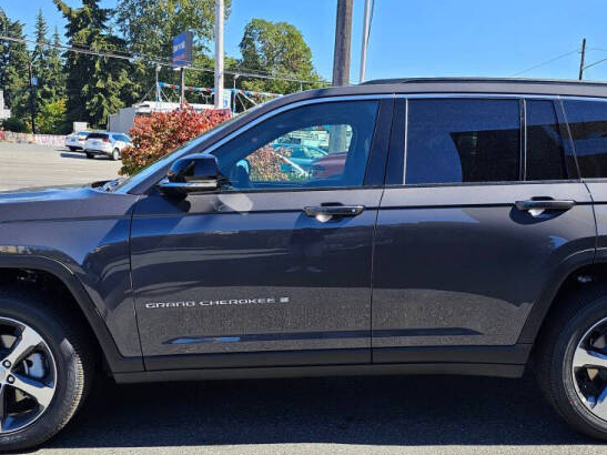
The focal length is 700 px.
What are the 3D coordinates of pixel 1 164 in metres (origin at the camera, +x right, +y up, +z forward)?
(-12.09, 2.51, 28.54)

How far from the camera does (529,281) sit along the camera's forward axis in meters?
3.49

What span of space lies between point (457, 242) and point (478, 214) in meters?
0.18

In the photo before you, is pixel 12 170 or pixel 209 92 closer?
pixel 12 170

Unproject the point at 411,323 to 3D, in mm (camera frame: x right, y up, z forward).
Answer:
(549, -489, 3534)

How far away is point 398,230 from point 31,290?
1.88 meters

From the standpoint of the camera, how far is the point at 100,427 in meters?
3.88

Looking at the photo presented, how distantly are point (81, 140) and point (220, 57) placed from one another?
26593 millimetres

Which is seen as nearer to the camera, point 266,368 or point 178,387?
point 266,368

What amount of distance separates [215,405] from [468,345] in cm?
156

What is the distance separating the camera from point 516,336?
356cm

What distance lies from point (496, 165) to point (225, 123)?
4.73 feet

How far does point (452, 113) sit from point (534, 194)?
0.60 meters

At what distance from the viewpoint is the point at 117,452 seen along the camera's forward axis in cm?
357

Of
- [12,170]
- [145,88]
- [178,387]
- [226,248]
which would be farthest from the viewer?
[145,88]

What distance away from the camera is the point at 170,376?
3567 mm

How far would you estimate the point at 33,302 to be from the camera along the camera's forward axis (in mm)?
3518

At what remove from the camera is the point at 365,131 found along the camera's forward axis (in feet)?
12.0

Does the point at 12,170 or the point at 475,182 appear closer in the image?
the point at 475,182

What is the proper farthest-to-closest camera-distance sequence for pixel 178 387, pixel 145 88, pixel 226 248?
1. pixel 145 88
2. pixel 178 387
3. pixel 226 248

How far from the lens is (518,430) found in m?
3.83

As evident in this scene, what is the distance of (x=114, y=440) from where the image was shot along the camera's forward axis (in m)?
3.72

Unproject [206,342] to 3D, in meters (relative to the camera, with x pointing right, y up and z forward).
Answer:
(-0.48, -0.57, 3.49)
